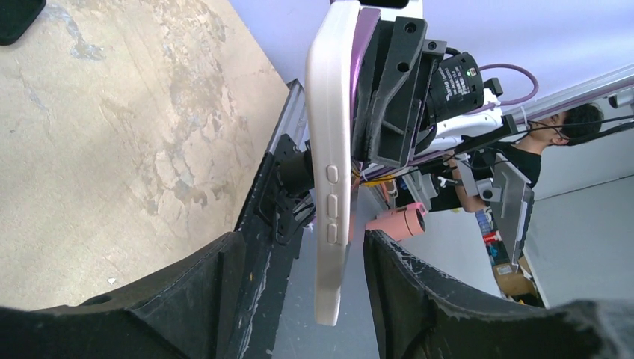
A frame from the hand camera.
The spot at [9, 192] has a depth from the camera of 23.1 centimetres.
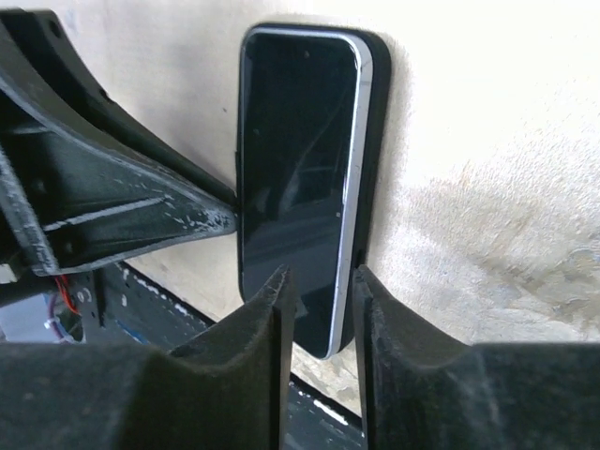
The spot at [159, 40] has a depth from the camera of 24.2 centimetres.
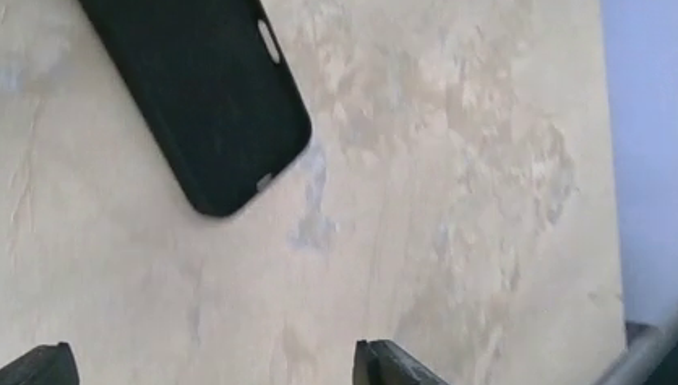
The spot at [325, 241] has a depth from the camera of 36.5 centimetres.
